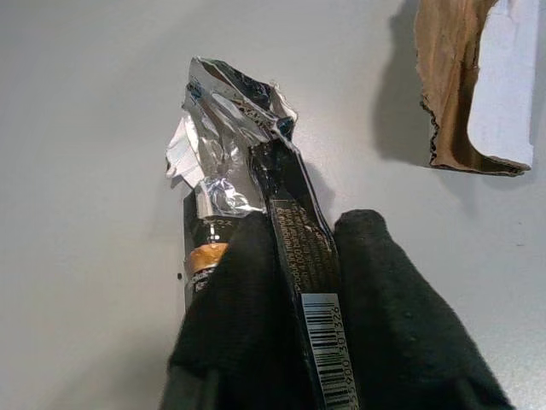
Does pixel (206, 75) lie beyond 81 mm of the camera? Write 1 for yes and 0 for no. 1
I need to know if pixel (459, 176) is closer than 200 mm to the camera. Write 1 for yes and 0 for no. 1
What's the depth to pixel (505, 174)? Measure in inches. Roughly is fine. 5 in
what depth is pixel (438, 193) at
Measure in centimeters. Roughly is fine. 12 cm
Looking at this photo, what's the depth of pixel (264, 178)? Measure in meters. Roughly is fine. 0.11 m
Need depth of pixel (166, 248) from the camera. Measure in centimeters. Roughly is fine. 14 cm
